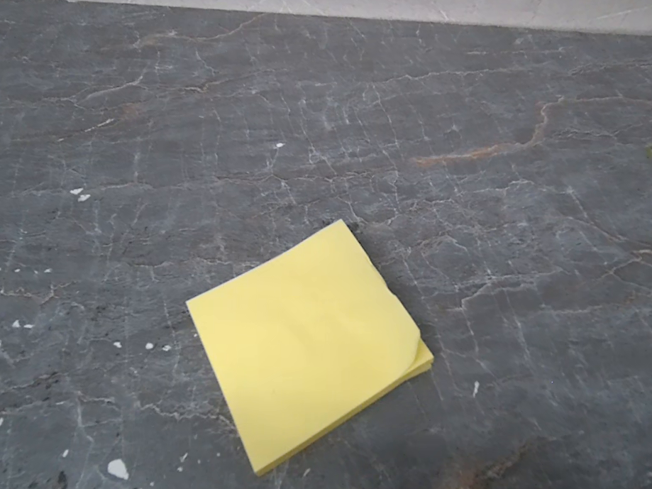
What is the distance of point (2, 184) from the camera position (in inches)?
11.45

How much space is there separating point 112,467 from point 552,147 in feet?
0.881

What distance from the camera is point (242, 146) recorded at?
29.8 centimetres

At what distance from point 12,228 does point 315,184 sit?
153 mm

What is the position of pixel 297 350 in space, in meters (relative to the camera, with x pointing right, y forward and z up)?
(-0.010, 0.197, -0.040)

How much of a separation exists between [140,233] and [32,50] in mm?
218

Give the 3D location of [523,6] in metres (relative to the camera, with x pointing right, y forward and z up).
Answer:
(0.168, 0.386, 0.188)

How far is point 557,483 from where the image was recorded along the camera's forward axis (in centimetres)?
16.2

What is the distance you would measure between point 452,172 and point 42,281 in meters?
0.213

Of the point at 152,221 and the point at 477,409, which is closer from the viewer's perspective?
the point at 477,409

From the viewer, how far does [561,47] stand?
0.349m

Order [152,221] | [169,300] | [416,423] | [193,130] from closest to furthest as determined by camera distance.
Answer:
[416,423] → [169,300] → [152,221] → [193,130]

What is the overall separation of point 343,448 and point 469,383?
0.056m

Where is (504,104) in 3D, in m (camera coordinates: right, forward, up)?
(0.121, 0.309, 0.088)

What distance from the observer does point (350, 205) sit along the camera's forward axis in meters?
0.260

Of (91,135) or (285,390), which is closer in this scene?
(285,390)

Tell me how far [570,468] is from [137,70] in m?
0.351

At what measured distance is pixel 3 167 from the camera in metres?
0.301

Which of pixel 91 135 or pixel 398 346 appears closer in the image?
pixel 398 346

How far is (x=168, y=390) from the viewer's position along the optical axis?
20.2 centimetres

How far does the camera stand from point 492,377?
0.622 feet

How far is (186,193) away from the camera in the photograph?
0.276 metres

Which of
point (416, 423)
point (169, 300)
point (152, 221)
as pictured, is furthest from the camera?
point (152, 221)
